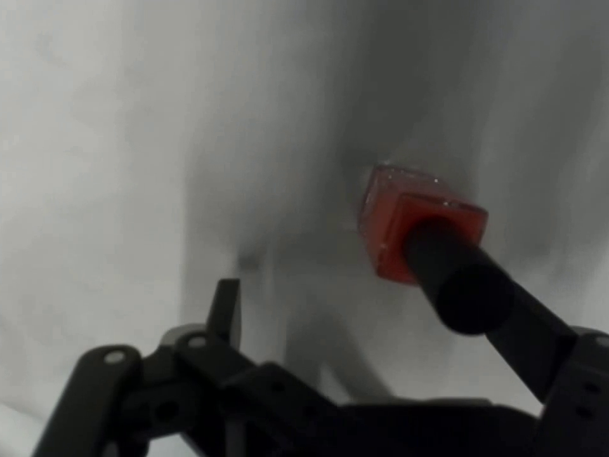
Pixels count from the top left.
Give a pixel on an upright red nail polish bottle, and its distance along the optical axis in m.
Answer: (387, 222), 0.137 m
